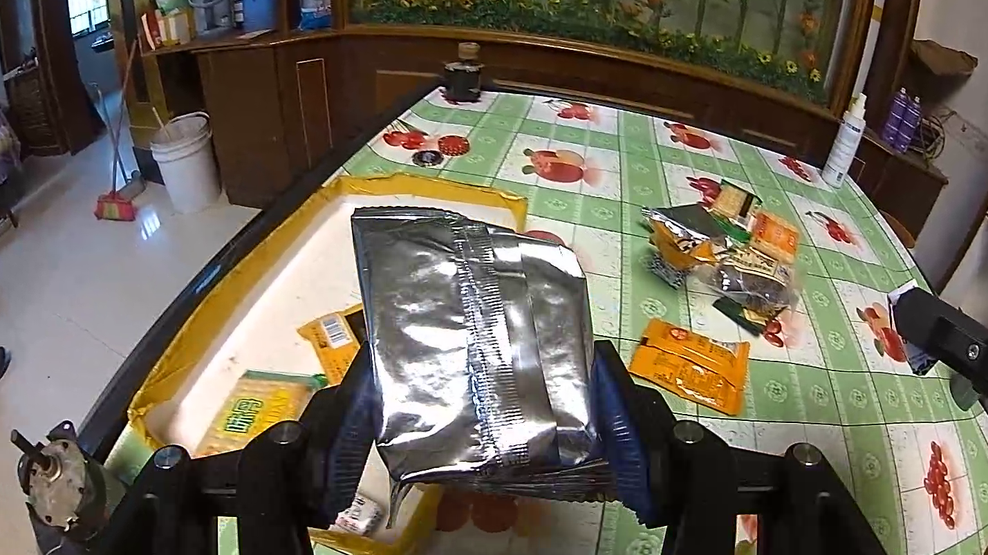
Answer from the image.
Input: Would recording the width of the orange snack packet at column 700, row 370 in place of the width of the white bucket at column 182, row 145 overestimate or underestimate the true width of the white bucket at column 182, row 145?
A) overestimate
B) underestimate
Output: B)
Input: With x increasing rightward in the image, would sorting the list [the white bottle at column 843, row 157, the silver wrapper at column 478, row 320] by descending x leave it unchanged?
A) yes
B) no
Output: A)
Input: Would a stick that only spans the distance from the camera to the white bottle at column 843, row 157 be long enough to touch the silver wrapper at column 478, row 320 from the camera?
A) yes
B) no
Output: A)
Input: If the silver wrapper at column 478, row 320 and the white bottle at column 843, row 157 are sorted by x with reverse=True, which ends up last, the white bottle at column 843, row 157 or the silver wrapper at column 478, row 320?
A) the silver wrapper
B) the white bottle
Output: A)
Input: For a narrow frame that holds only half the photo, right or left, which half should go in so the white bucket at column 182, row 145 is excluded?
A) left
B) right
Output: B)
